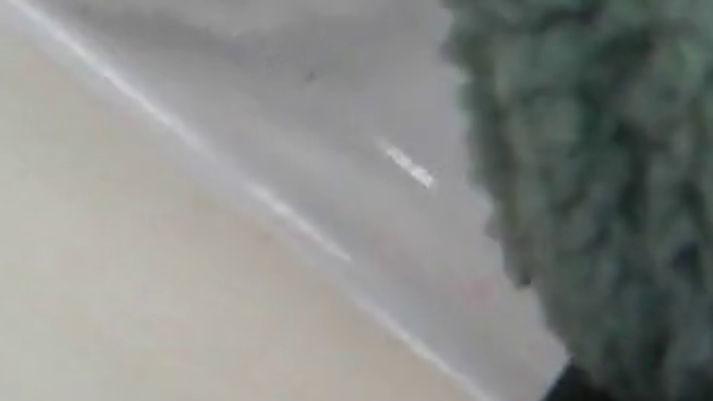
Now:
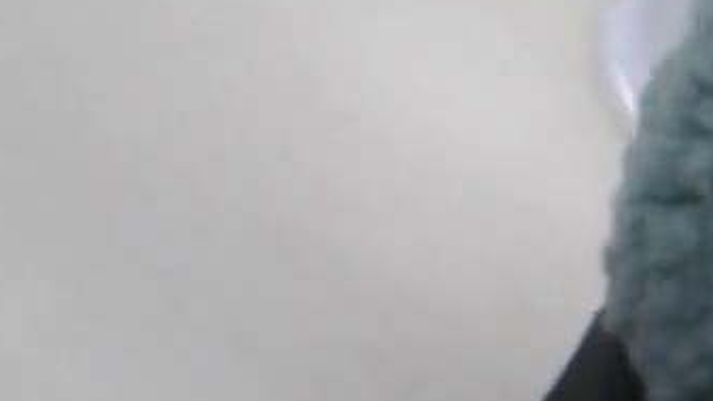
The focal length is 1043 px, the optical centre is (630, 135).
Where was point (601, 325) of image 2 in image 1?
on the gripper
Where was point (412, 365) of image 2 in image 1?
out of view
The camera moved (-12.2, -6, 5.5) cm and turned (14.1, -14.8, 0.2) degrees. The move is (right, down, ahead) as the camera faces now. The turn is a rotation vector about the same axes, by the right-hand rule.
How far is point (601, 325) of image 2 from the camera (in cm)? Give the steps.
Same point in image 1: it moves with the camera, so can't triangulate
Depth ≈ 10.9 cm
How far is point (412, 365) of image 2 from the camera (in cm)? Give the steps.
Same point in image 1: out of view, so can't triangulate
Depth ≈ 16.5 cm
